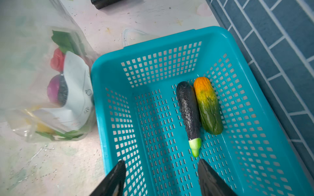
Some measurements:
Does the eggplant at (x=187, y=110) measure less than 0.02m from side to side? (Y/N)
N
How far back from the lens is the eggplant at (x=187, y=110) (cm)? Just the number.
24.2
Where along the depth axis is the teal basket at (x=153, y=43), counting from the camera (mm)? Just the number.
203
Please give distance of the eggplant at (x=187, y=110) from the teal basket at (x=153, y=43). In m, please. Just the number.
0.144
